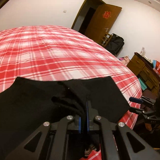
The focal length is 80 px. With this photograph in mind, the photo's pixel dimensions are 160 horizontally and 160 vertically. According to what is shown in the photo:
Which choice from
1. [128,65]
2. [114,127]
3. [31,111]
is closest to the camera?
[114,127]

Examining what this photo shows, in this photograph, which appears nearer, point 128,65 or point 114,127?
point 114,127

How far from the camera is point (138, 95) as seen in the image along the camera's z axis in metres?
0.388

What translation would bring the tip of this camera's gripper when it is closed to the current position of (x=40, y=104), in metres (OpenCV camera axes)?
(-0.094, 0.011, 0.014)

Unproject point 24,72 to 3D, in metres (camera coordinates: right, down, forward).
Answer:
(-0.183, -0.026, 0.196)

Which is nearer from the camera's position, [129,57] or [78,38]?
[78,38]

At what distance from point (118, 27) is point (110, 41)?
22.68 inches

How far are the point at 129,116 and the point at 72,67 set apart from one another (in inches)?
12.17

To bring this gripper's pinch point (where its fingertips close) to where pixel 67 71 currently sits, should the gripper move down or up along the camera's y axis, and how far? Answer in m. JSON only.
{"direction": "up", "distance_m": 0.070}

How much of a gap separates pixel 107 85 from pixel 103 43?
7.509 feet

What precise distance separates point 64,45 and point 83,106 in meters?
0.436

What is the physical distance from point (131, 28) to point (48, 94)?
2.433 meters

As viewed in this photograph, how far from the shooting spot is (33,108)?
0.424 feet

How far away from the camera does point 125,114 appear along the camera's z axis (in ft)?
0.760

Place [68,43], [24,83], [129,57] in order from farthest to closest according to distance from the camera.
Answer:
[129,57] → [68,43] → [24,83]

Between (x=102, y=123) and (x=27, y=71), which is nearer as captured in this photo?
(x=102, y=123)

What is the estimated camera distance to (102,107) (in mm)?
199

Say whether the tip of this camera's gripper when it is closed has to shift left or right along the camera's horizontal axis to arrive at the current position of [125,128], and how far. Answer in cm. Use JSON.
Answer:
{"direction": "right", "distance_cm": 3.7}

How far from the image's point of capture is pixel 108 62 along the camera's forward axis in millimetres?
502

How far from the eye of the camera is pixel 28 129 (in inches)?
3.73

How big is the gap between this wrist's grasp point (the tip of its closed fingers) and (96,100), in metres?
0.090

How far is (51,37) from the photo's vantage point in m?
0.491

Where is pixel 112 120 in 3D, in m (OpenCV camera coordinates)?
(0.090, 0.114, 0.177)

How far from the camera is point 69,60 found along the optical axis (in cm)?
32.2

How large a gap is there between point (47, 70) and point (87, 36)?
2866mm

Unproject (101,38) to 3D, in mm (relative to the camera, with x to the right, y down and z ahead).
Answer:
(686, -1354, 2146)

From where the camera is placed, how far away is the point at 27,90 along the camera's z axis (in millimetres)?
148
